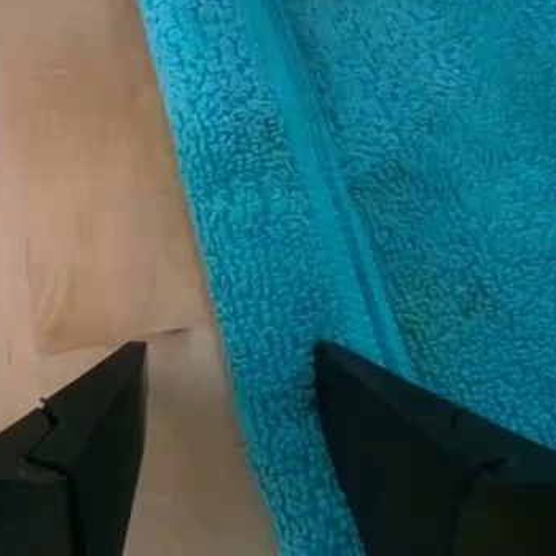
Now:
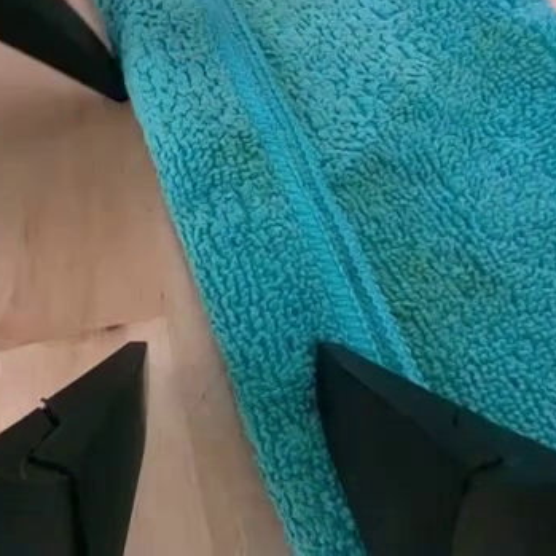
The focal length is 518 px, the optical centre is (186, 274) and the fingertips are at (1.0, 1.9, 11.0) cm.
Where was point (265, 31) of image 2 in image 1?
[300, 17]
